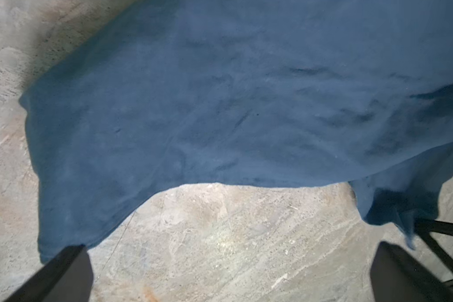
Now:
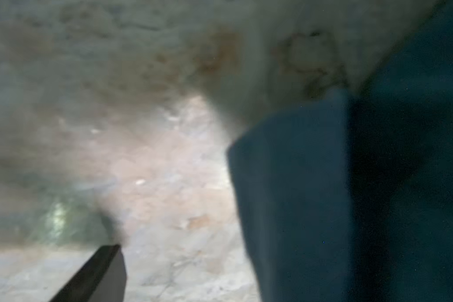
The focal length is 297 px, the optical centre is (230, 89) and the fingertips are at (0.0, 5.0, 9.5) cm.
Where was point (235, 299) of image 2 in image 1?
[177, 233]
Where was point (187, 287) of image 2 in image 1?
[145, 218]
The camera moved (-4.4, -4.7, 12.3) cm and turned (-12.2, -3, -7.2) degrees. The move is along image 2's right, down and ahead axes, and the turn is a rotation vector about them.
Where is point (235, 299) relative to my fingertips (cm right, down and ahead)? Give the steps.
In image 1: (177, 233)
Lens distortion: small
Corrected for the turn = (177, 233) rotated by (12.2, 3, 7.2) degrees = (184, 154)
Disparity in y = 154 - 299 = -145 px
Pixels from centre = 154 - 89 = 65 px
Depth = (focal length × move down - pixels from centre × move ahead) / disparity = (297 × (-4.7) - 65 × 12.3) / (-145) = (-1395.9 - 799.5) / (-145) = -2195.4 / (-145) = 15.1 cm
Right of the camera ≈ 0.3 cm
Down from the camera ≈ 10.0 cm
From the fingertips = (right, down, depth) - fingertips = (0.3, 10.0, 15.1) - (0.0, 5.0, 9.5) = (0.3, 5.0, 5.6) cm
Between the fingers? no
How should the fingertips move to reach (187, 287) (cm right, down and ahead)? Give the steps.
In image 1: (145, 218)
Lens distortion: small
Corrected for the turn = (145, 218) rotated by (12.2, 3, 7.2) degrees = (156, 138)
Disparity in y = 138 - 287 = -149 px
Pixels from centre = 138 - 89 = 49 px
Depth = (focal length × move down - pixels from centre × move ahead) / disparity = (297 × (-4.7) - 49 × 12.3) / (-149) = (-1395.9 - 602.7) / (-149) = -1998.6 / (-149) = 13.4 cm
Right of the camera ≈ -1.9 cm
Down from the camera ≈ 8.4 cm
From the fingertips = (right, down, depth) - fingertips = (-1.9, 8.4, 13.4) - (0.0, 5.0, 9.5) = (-1.9, 3.4, 3.9) cm
Between the fingers? no
